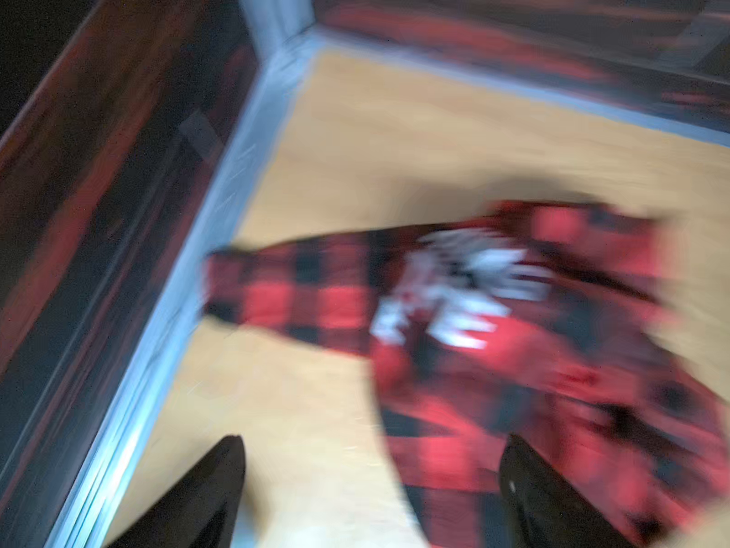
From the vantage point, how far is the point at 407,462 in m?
0.265

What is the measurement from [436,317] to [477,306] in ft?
0.094

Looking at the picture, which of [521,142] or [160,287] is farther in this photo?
[521,142]

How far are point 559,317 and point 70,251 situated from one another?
38.2cm

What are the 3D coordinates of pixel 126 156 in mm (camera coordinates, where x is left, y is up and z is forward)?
(220, 101, 280)

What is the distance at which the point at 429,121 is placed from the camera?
37.3 cm

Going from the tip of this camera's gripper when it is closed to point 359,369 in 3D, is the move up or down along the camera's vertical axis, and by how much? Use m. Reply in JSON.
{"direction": "down", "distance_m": 0.036}

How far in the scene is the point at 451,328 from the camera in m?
0.209

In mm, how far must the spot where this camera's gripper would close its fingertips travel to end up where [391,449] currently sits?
205

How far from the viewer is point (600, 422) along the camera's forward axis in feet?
0.687

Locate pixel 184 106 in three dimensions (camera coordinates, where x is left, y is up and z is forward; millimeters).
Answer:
(191, 165, 322)

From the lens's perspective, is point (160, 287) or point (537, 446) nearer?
point (537, 446)

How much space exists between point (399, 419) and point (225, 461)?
21.0 cm

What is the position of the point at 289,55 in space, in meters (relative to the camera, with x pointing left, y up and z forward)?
(0.100, 0.270, 0.404)

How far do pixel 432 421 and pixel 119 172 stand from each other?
0.341 metres

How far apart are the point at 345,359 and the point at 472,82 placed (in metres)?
0.350

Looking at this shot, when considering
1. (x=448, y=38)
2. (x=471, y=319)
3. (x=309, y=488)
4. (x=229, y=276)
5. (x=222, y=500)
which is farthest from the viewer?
(x=448, y=38)

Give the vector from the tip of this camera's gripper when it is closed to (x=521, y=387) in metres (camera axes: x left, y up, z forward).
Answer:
(-0.107, -0.020, 0.113)

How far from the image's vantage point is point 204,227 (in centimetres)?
35.0

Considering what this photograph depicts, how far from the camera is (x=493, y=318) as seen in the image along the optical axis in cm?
20.0

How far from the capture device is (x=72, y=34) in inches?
8.62

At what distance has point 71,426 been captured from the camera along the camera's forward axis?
0.954 feet

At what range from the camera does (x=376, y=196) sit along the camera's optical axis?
1.143ft

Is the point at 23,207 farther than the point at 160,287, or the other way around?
the point at 160,287

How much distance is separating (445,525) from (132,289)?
360 millimetres

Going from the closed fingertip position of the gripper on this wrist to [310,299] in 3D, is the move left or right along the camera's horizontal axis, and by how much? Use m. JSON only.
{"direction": "left", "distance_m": 0.055}

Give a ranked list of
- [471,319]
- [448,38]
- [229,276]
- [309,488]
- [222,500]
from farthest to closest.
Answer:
[448,38]
[229,276]
[309,488]
[471,319]
[222,500]
